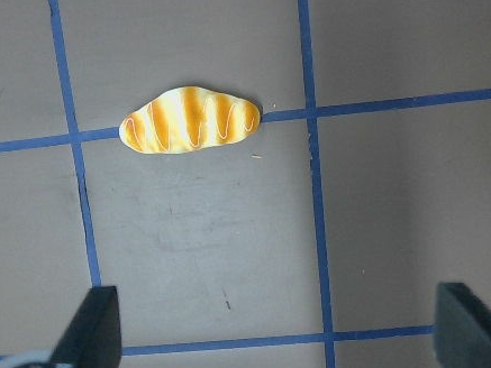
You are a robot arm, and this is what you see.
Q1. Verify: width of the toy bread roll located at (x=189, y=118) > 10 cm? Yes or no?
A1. No.

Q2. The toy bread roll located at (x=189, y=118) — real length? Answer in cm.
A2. Approx. 13.2 cm.

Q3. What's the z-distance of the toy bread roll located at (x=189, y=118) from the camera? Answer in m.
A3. Approx. 0.491 m.

